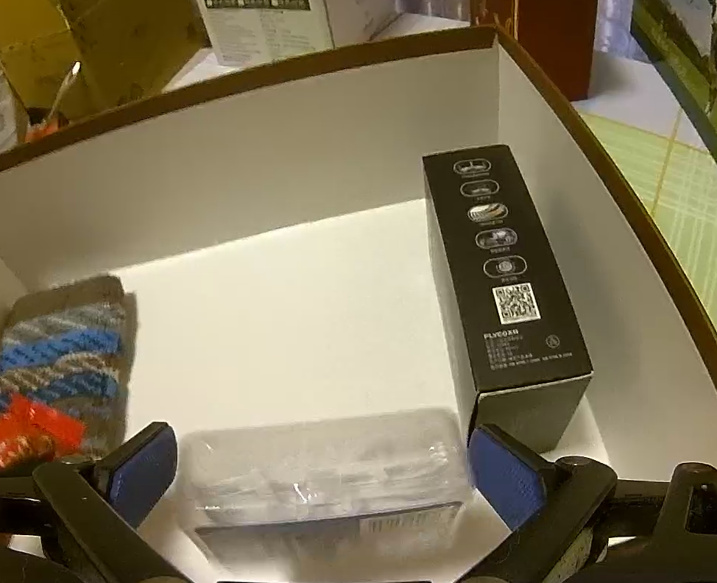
- Which object, the point at (632,417) or the point at (667,145), has more distance to the camera?
A. the point at (667,145)
B. the point at (632,417)
- A
- Which object, the point at (179,146) or the point at (570,403), has more distance to the camera?
A. the point at (179,146)
B. the point at (570,403)
- A
- Please compute the straight-line distance between the point at (698,179) and the point at (54,336).
A. 43.7 centimetres
B. 20.0 centimetres
- A
- How far into the scene is the point at (369,126), counting from the camera?
A. 29.6 centimetres
B. 6.5 centimetres
C. 13.9 centimetres
D. 3.0 centimetres
- A
- From where this photo was taken, how far away is the point at (698,179)?
A. 108.5 centimetres
B. 60.0 centimetres
C. 33.2 centimetres
D. 18.3 centimetres
- C
- For this image, determine the depth of the point at (54,336).
A. 48.2 centimetres
B. 29.2 centimetres
C. 17.6 centimetres
- B
- So how far is the point at (369,126) from the point at (632,417)?
A. 20.0 centimetres
B. 6.3 centimetres
C. 11.2 centimetres
D. 3.5 centimetres
- A
- Taking depth into account, what's the distance between the point at (667,145) and the point at (570,403)?
A. 53.8 centimetres
B. 26.6 centimetres
C. 220.1 centimetres
D. 108.9 centimetres
- B
